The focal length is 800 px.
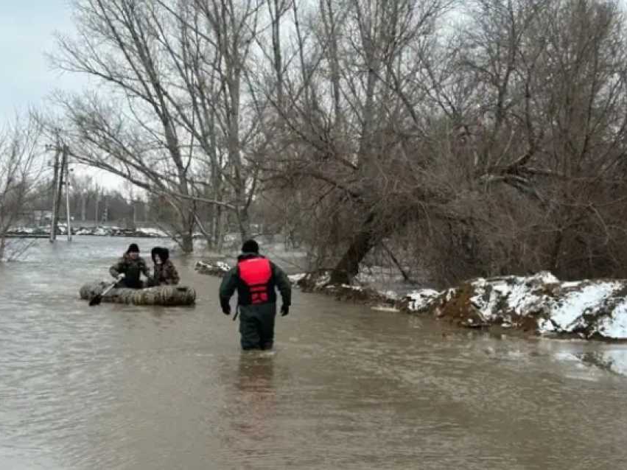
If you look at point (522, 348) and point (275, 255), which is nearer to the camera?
point (522, 348)

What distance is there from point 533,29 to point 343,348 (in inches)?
403

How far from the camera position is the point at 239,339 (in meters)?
12.5

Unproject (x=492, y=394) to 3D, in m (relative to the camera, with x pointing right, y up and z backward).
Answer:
(1.97, -1.75, -8.78)

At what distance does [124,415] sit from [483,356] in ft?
20.1

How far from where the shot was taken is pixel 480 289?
16.1 m

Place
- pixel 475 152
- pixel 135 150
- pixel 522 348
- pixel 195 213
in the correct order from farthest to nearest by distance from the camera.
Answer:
pixel 195 213, pixel 135 150, pixel 475 152, pixel 522 348

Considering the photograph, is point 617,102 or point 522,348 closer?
point 522,348

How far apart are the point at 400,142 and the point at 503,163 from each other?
2642 mm

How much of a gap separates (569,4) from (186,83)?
21.2 meters

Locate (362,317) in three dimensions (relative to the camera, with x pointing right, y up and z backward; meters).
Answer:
(1.05, -1.75, -17.00)

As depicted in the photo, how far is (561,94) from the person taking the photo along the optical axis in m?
17.5

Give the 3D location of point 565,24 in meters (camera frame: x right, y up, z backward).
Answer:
(5.62, 4.70, -17.84)

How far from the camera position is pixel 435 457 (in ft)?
20.4

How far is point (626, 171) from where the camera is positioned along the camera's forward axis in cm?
1757

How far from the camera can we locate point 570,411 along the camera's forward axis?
26.2ft

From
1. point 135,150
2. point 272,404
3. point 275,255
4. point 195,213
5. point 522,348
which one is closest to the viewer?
point 272,404

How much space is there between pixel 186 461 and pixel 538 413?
3.71 meters

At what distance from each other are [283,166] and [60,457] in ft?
54.4

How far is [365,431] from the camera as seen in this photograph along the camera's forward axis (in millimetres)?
6950

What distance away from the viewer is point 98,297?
17.4 meters

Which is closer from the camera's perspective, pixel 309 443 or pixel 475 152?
pixel 309 443

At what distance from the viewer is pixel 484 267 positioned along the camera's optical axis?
19197mm
